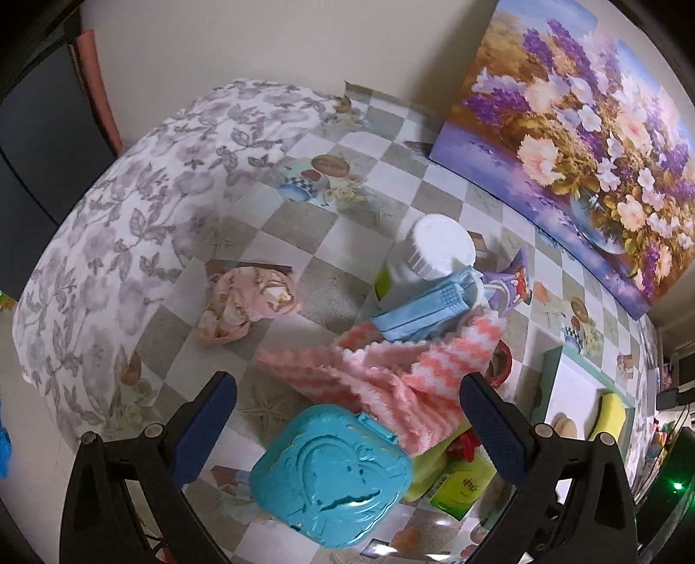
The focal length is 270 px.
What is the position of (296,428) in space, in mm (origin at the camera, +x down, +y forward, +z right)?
(71, 132, -27)

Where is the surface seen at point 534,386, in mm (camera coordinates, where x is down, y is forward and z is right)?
(104, 245, 221)

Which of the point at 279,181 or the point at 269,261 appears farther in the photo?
the point at 279,181

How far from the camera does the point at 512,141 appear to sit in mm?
275

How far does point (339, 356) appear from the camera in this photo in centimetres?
19.9

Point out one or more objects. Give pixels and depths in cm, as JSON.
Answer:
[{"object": "blue cloth", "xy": [424, 310], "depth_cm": 17.2}, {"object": "teal plastic case", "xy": [332, 475], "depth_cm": 12.1}, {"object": "white-capped bottle", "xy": [439, 252], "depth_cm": 16.6}, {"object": "checkered tablecloth", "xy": [348, 143], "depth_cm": 34.3}, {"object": "pink-and-white striped sock", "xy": [404, 369], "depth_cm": 18.7}]

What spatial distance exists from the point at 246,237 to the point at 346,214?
0.11 m

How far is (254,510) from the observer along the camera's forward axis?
0.17 m

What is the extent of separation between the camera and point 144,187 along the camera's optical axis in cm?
27.5

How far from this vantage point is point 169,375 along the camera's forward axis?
7.97 inches

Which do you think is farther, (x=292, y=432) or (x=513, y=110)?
(x=513, y=110)

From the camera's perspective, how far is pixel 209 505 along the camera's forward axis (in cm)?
16.3

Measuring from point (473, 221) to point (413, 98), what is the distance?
26.3cm

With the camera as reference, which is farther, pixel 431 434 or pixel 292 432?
pixel 431 434

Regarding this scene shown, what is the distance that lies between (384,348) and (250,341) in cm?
11.8

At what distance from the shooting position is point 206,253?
0.826 feet

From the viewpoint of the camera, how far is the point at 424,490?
18.6 centimetres

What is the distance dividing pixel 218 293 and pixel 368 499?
0.641 feet
